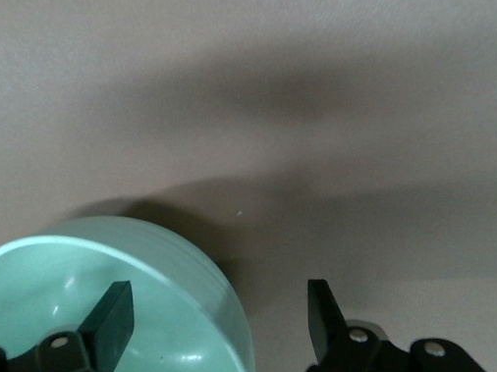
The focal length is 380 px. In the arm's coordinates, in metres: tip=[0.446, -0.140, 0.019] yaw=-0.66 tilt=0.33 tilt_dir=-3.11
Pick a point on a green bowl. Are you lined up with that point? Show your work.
Green bowl: at (38, 286)
Spot straight below the gripper: (236, 259)
Offset right in the image ≈ -0.096 m
Offset up in the image ≈ -0.012 m
Image right, in the arm's axes = (cos(yaw), sin(yaw)) = (cos(-0.66), sin(-0.66)) = (0.790, -0.613)
Image up, in the arm's axes = (-sin(yaw), cos(yaw)) = (0.613, 0.790)
Move = offset right * image right + offset up * image up = -0.096 * (0.790, -0.613) + (-0.012) * (0.613, 0.790) = (-0.083, 0.049) m
Target = tip + move = (0.446, -0.140) + (-0.083, 0.049) = (0.363, -0.091) m
Distance to move = sqrt((-0.083)^2 + 0.049^2) = 0.096 m
Lined up (within 0.02 m)? 0.096 >= 0.02, so no
